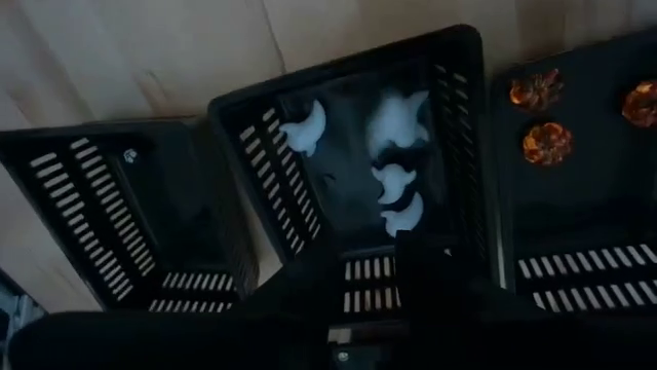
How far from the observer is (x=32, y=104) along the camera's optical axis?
0.211 m

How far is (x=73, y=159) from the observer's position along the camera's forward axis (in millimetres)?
200

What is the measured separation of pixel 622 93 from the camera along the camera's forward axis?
162 millimetres

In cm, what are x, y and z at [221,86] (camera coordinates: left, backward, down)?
(6.3, -19.0, -5.7)

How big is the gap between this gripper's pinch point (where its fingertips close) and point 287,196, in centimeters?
8.3

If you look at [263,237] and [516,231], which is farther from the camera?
[263,237]

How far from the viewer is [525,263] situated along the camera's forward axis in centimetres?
20.4

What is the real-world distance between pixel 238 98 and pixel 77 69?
0.133 meters

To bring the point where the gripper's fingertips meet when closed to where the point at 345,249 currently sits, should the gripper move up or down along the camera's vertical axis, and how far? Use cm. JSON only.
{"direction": "down", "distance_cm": 2.5}

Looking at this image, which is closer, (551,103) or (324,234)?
(551,103)

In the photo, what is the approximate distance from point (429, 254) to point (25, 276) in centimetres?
38.3

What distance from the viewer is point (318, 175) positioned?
20.6 cm

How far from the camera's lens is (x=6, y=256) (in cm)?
29.1

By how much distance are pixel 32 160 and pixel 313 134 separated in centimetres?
15.4

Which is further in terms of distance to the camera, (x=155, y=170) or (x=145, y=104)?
(x=155, y=170)

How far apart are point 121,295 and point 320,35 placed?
0.220 meters

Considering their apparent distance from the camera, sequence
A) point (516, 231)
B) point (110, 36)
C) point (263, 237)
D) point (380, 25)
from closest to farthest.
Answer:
point (380, 25) < point (110, 36) < point (516, 231) < point (263, 237)

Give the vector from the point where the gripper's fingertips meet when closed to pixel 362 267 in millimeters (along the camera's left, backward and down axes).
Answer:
(-10, -114, 36)

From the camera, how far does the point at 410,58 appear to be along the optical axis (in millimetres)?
121

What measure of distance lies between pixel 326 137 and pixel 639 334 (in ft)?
0.549

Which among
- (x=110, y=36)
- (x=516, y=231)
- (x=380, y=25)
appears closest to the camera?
(x=380, y=25)

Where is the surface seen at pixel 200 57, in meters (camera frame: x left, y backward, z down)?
(0.072, -0.183, -0.071)

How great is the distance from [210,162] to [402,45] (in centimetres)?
10.9

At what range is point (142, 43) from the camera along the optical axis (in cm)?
18.3

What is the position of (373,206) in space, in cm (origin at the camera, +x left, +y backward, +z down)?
(-2.6, -21.1, 1.3)

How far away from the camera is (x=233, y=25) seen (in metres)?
0.172

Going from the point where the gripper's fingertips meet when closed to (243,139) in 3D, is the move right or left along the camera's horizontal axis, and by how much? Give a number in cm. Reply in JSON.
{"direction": "left", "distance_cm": 5.1}
